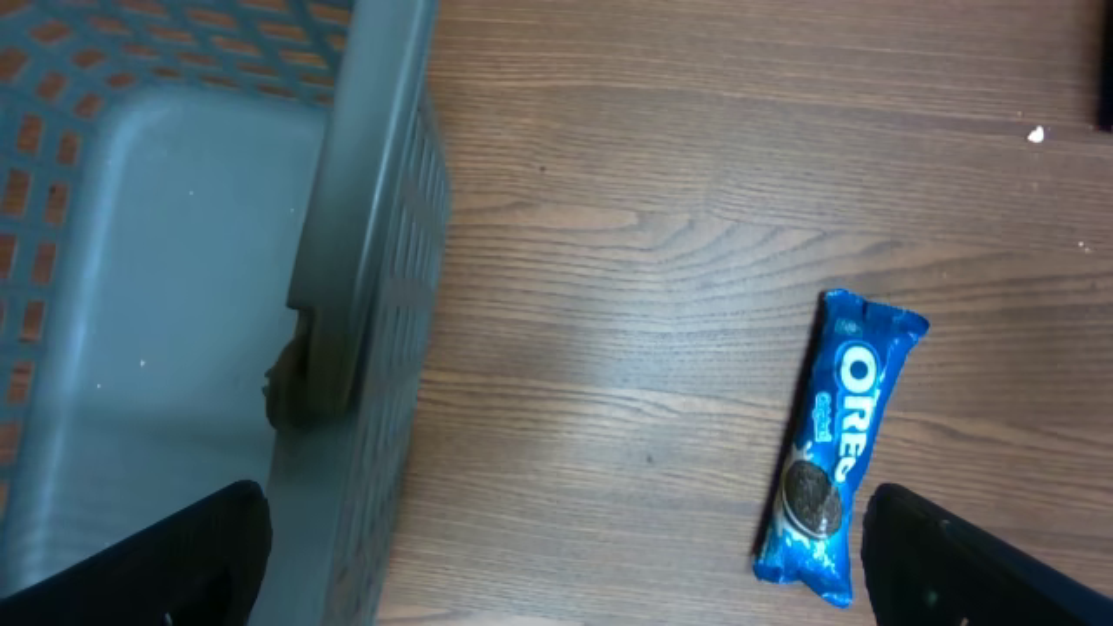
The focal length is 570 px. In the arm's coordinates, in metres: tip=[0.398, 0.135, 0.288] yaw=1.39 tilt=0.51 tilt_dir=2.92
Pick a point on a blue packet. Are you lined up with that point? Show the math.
Blue packet: at (872, 332)
Spot straight below the gripper: (549, 384)
Offset right in the picture ~ 0.208 m
Offset up in the picture ~ 0.037 m
Picture right, in the arm's axes = (cos(yaw), sin(yaw)) = (cos(1.39), sin(1.39)) = (0.180, 0.984)
Picture up, in the arm's axes = (-sin(yaw), cos(yaw)) = (-0.984, 0.180)
Move = offset right * picture right + offset up * picture up = 0.208 * (0.180, 0.984) + 0.037 * (-0.984, 0.180) = (0.001, 0.211) m
Target = tip + move = (0.398, 0.135) + (0.001, 0.211) = (0.399, 0.346) m
Length of the move = sqrt(0.001**2 + 0.211**2) = 0.211 m
Lined up (within 0.02 m)? 0.211 >= 0.02, so no
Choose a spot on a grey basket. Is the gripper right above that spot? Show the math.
Grey basket: at (226, 181)
Spot straight below the gripper: (549, 384)
Offset right in the picture ~ -0.226 m
Offset up in the picture ~ 0.139 m
Picture right, in the arm's axes = (cos(yaw), sin(yaw)) = (cos(1.39), sin(1.39)) = (0.180, 0.984)
Picture up, in the arm's axes = (-sin(yaw), cos(yaw)) = (-0.984, 0.180)
Move = offset right * picture right + offset up * picture up = -0.226 * (0.180, 0.984) + 0.139 * (-0.984, 0.180) = (-0.177, -0.197) m
Target = tip + move = (0.398, 0.135) + (-0.177, -0.197) = (0.221, -0.062) m
Length of the move = sqrt((-0.177)**2 + (-0.197)**2) = 0.265 m
Lined up (within 0.02 m)? 0.265 >= 0.02, so no
